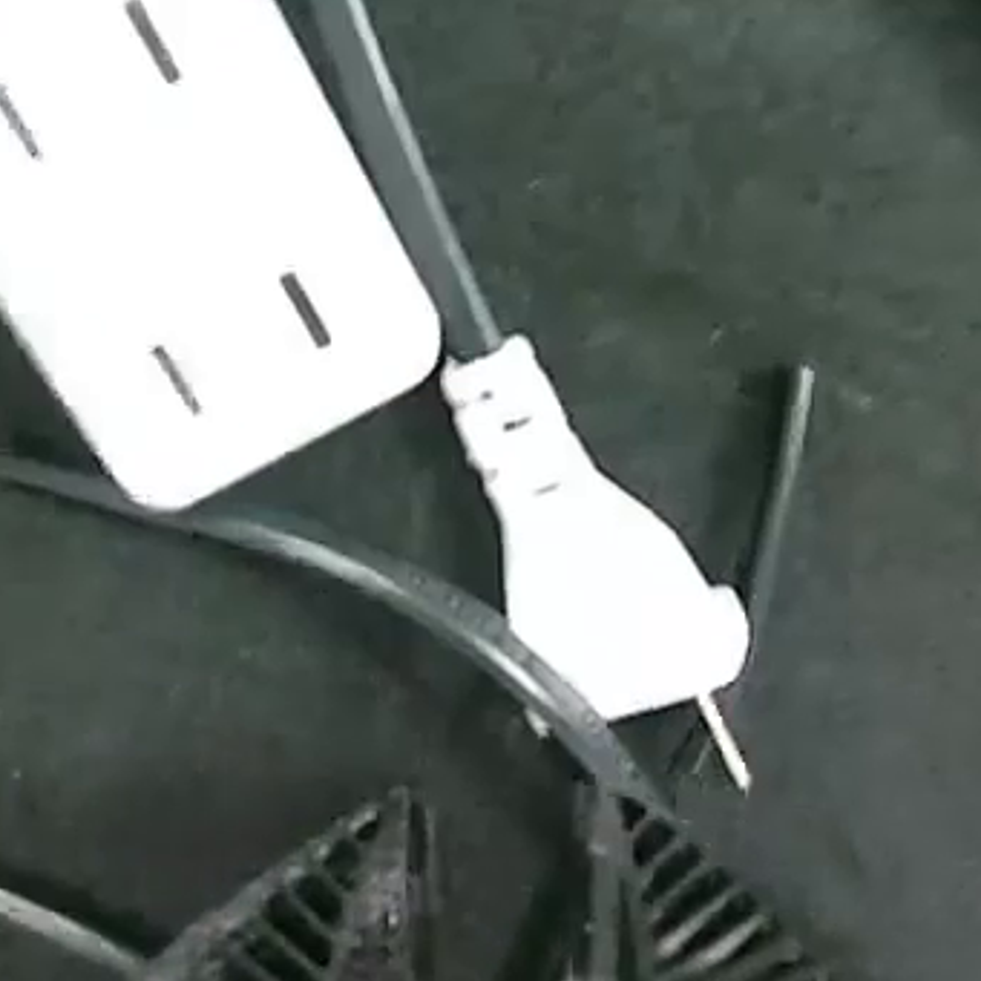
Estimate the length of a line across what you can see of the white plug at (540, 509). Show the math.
True size ≈ 4.5 cm
Opposite edges: (447, 396), (698, 700)
Apparent size = √((698 - 447)² + (700 - 396)²) = 394 px
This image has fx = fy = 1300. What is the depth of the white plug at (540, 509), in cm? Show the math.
Distance = focal length · true size / apparent size = 1300 · 4.5 / 394 = 14.8 cm
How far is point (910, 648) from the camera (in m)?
0.16
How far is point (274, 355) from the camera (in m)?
0.11
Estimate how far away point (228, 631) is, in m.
0.14
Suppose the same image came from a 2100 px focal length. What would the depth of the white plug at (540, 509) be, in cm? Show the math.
Distance = focal length · true size / apparent size = 2100 · 4.5 / 394 = 24.0 cm
